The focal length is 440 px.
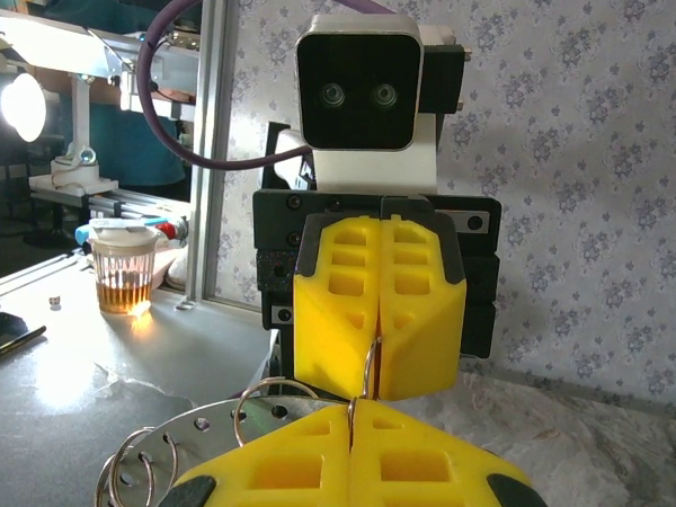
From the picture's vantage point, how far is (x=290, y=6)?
63.3 centimetres

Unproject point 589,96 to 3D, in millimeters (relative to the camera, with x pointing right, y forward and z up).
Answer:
(348, 601, 218)

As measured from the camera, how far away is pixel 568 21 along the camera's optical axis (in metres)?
0.58

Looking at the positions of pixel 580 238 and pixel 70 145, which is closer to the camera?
pixel 580 238

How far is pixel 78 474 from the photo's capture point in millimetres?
400

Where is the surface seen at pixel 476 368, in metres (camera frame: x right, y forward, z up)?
(0.235, 0.741, -0.197)

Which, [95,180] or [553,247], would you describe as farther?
[95,180]

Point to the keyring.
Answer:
(368, 367)

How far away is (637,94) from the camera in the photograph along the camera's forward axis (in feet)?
1.94

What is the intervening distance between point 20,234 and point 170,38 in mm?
2748

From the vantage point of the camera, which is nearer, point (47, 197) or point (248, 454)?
point (248, 454)

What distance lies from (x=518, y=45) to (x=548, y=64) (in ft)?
0.16

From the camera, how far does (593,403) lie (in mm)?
654

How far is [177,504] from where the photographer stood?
58 millimetres

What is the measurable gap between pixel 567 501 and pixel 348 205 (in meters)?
0.47

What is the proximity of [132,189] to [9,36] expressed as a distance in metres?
0.51

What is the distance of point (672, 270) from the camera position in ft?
2.12

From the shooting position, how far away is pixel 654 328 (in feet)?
2.22
